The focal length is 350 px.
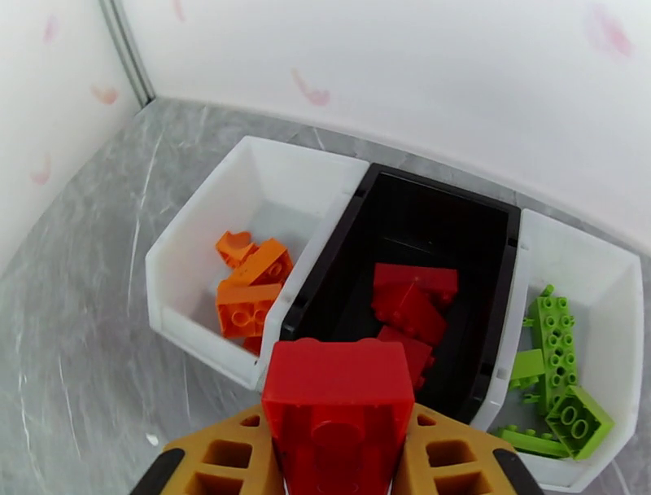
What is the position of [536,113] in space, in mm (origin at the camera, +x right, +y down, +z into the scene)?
(207, -138, 278)

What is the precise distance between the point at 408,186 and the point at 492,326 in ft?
0.393

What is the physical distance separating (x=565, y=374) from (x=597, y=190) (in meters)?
0.225

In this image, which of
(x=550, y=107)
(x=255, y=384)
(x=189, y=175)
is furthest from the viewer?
(x=189, y=175)

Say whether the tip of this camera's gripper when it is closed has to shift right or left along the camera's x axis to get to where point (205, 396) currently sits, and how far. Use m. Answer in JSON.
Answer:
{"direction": "left", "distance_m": 0.105}

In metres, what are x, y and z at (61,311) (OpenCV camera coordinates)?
(-0.321, 0.073, 0.294)

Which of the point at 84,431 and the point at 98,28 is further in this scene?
the point at 98,28

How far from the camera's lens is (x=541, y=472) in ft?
0.488

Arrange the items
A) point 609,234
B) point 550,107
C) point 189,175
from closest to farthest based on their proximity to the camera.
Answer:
1. point 550,107
2. point 609,234
3. point 189,175

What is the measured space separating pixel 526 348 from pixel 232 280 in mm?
244

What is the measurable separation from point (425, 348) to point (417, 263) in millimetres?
91

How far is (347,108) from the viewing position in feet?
1.339

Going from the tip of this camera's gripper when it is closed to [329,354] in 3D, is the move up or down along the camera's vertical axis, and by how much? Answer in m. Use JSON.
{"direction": "up", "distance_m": 0.024}

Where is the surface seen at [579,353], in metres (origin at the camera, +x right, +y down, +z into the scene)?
(0.212, 0.090, 0.222)

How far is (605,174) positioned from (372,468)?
0.377 meters

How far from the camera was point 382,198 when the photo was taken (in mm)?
261

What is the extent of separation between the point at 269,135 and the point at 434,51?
0.230m

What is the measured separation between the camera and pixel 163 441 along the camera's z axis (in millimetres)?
218

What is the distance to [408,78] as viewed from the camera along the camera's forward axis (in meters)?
0.332

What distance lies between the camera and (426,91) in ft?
1.091

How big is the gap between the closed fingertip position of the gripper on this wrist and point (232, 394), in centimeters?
18.4

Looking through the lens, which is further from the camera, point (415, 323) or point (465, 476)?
point (415, 323)

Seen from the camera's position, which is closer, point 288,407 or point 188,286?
point 288,407

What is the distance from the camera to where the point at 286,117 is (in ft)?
1.494

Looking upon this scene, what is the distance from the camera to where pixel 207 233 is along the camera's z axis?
274 mm

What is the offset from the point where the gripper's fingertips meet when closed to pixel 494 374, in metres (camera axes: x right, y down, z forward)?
(0.084, 0.018, 0.069)

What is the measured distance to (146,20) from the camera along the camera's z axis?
0.417m
